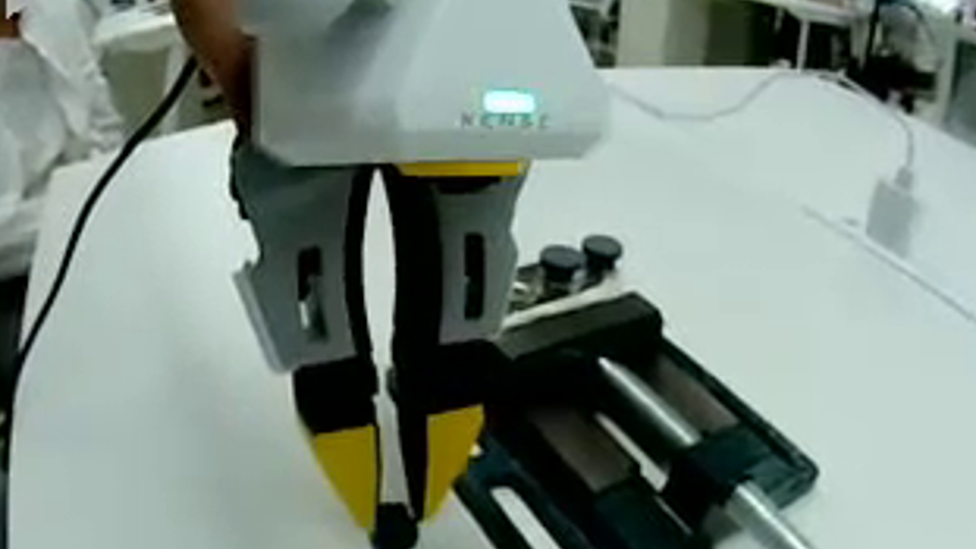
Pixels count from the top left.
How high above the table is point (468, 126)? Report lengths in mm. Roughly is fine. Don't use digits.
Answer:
one hundred fifty-eight millimetres
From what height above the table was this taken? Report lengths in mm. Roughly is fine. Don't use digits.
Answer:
one hundred ninety-three millimetres
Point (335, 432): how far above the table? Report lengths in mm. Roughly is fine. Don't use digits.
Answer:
fifty-eight millimetres
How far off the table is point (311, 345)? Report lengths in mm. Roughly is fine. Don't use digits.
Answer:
eighty-five millimetres
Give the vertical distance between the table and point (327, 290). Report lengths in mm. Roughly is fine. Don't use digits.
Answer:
ninety-nine millimetres
